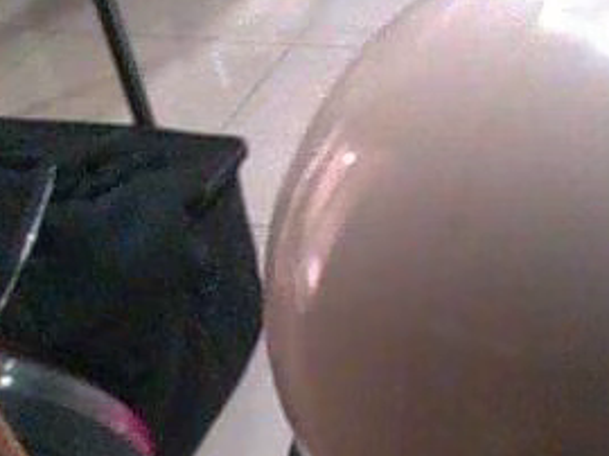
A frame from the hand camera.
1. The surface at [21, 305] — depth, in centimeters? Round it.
Estimated at 77 centimeters.
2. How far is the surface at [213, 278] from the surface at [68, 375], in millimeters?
~192 millimeters
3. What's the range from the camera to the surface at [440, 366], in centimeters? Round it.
That's 5 centimeters.
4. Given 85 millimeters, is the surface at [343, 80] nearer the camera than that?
Yes
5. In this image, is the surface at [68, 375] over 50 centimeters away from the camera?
Yes
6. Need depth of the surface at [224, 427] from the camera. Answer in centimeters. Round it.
Estimated at 99 centimeters.
